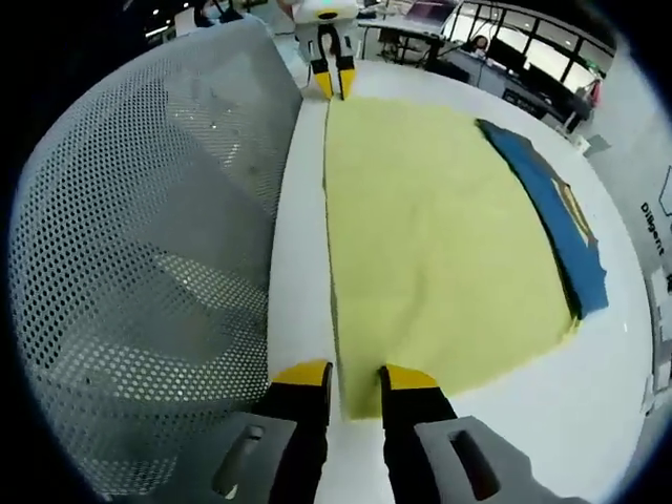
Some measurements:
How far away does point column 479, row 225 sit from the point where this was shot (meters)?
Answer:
0.173 m or so.
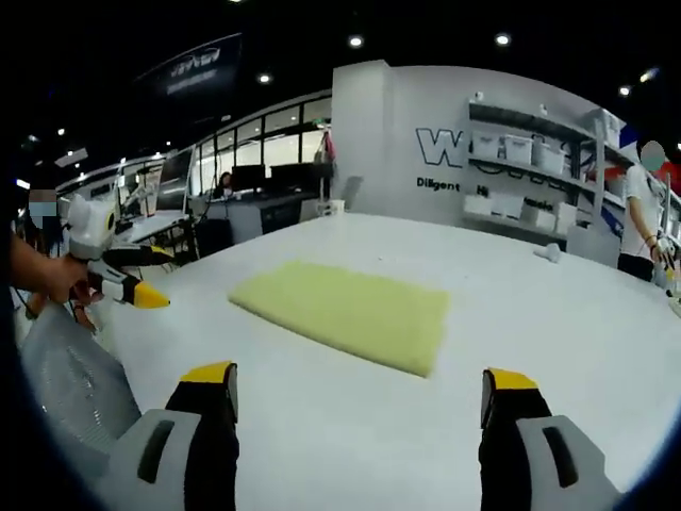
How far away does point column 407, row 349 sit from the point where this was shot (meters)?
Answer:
0.280 m or so.
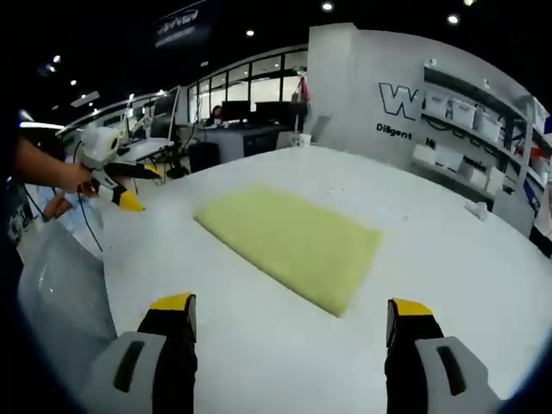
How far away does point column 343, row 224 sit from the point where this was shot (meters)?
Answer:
0.376 m or so.
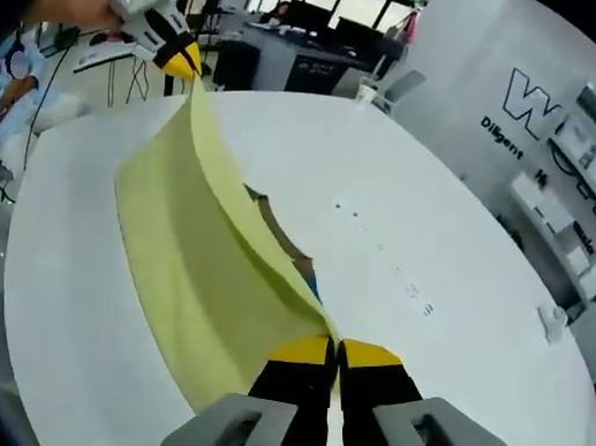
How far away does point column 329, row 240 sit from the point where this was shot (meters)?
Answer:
0.355 m or so.
